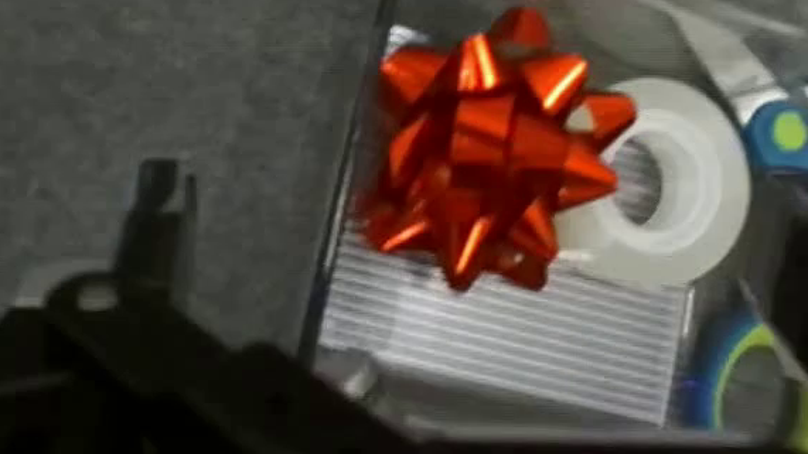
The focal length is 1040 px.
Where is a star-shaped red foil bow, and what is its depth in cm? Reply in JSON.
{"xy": [494, 152], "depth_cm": 24.6}
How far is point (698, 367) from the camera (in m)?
0.281
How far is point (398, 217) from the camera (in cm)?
25.6
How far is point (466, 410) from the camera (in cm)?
26.5
